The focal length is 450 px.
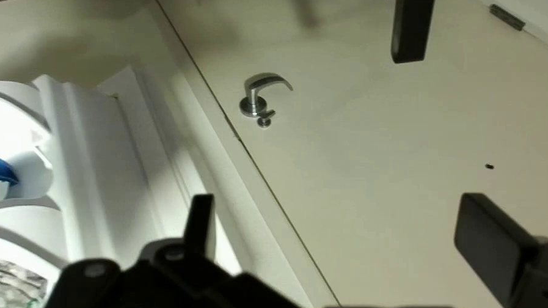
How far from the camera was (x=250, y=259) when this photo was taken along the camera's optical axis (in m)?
0.85

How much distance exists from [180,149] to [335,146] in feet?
1.98

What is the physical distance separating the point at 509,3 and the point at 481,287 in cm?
100.5

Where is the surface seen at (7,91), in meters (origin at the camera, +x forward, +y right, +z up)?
(0.449, -0.273, 0.065)

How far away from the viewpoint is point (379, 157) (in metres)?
1.03

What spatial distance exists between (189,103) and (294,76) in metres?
0.30

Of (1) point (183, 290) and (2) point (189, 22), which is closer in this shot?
(1) point (183, 290)

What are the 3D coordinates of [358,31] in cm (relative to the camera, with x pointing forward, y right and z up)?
(139.4, 25.6, 37.6)

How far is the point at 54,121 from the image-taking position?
449 mm

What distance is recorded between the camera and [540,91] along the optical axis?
1196 mm

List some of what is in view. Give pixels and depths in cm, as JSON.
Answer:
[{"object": "open white freezer door", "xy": [94, 182], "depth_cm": 42.2}]

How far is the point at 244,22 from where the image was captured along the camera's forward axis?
56.16 inches

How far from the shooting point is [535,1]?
135.8 cm

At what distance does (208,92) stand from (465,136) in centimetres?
64.9

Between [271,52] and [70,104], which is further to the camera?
[271,52]

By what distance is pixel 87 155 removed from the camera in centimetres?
44.4

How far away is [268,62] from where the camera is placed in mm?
1281

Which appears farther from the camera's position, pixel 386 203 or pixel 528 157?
pixel 528 157
